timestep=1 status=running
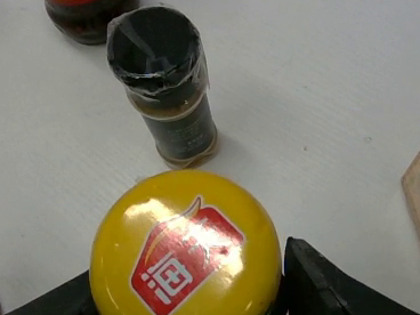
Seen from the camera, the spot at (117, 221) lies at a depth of ten centimetres.
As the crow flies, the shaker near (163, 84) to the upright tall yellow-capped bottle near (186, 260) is twelve centimetres.
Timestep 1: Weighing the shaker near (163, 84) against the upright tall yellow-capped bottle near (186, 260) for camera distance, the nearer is the upright tall yellow-capped bottle.
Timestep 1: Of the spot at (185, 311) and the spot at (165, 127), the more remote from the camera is the spot at (165, 127).
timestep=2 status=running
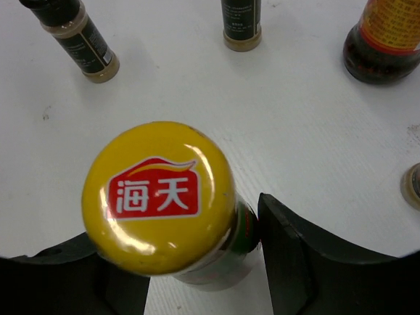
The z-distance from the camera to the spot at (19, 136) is twenty-nine centimetres.
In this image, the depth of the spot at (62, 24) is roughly twenty-three centimetres.
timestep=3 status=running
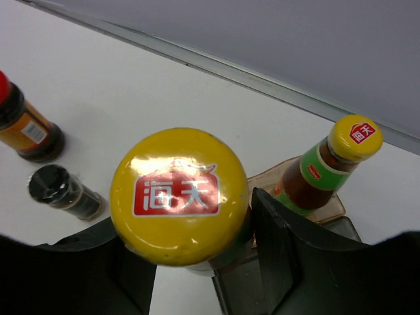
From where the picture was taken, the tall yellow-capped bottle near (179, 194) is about seven centimetres away.
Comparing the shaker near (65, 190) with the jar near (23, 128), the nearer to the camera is the shaker.
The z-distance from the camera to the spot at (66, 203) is twenty-seven centimetres.
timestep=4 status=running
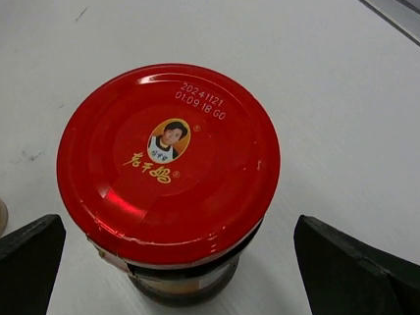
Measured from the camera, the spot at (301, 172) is twenty-six centimetres away.
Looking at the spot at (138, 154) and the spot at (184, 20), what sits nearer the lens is the spot at (138, 154).
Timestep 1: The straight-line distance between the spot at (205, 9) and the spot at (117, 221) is twenty-seven centimetres.
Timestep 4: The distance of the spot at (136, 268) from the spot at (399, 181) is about twenty-one centimetres.
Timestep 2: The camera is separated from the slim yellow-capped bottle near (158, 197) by seven centimetres.
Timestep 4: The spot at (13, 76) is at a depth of twenty-eight centimetres.
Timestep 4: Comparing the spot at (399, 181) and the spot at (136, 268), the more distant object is the spot at (399, 181).
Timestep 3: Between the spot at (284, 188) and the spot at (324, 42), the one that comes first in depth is the spot at (284, 188).
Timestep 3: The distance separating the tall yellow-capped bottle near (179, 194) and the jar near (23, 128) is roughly thirty-three centimetres.
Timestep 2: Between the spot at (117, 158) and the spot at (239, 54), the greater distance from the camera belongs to the spot at (239, 54).
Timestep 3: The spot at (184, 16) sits forty-three centimetres from the camera.
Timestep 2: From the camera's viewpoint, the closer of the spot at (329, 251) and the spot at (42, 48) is the spot at (329, 251).
